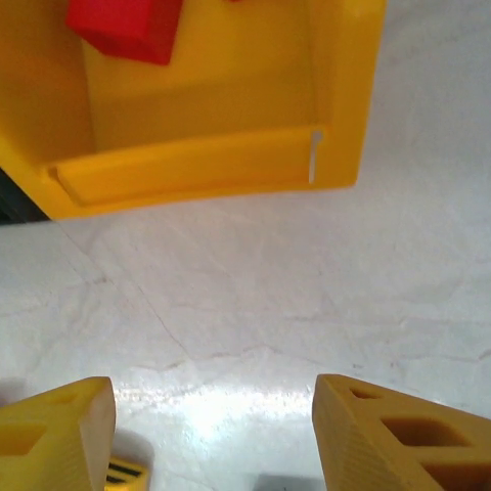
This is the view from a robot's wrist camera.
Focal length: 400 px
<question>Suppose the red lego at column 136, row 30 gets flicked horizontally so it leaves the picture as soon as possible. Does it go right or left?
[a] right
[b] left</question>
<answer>b</answer>
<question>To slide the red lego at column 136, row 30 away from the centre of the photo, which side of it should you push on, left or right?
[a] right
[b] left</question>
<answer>a</answer>
